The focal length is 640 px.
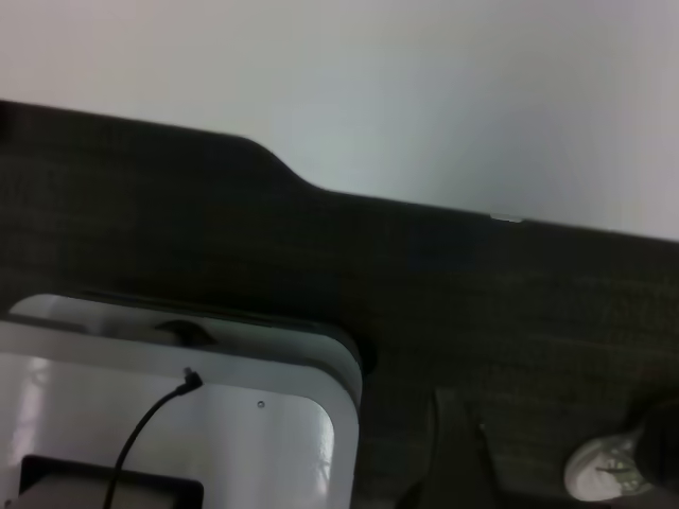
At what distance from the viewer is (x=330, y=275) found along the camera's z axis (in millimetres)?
1255

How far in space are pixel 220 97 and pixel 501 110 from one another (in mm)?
172

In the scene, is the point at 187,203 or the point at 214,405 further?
the point at 187,203

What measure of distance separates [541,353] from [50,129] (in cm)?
103.7

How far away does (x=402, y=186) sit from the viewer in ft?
1.319

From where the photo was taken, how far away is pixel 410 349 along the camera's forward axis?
1274 mm

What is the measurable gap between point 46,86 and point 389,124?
215 mm

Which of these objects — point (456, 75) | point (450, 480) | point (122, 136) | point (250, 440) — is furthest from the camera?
point (122, 136)

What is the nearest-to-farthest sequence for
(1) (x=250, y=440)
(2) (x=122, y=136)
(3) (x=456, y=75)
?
(3) (x=456, y=75), (1) (x=250, y=440), (2) (x=122, y=136)

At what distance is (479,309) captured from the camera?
1.252 m

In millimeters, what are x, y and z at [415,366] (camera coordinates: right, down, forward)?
(162, 212, 1281)

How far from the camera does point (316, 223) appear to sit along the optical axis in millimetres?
1241

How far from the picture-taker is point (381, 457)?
1.321 m

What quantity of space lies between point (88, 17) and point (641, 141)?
344 millimetres

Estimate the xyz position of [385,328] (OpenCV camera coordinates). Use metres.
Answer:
(0.102, 0.135, 1.269)

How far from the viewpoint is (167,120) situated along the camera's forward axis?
404mm

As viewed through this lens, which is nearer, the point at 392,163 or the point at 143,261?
the point at 392,163

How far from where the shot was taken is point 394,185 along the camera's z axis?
0.402m

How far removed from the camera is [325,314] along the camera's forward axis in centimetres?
126.7

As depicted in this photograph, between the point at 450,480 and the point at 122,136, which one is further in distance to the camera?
the point at 122,136

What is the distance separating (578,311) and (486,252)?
0.689 feet

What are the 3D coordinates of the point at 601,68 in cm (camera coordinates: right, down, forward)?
(15.9, -11.4, 38.8)

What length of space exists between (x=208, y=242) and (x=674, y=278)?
888 millimetres
